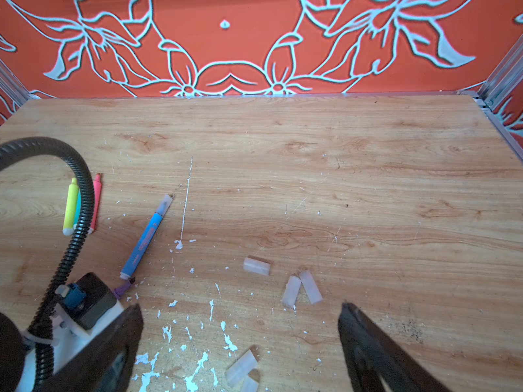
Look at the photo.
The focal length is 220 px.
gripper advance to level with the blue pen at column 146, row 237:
209mm
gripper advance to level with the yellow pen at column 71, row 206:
269mm
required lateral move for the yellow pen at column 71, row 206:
left
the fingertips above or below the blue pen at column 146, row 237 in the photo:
below
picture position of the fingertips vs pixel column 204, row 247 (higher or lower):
lower
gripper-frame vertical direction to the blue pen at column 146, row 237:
down
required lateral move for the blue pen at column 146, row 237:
left
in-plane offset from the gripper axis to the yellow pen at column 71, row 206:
290mm to the left, then 109mm down
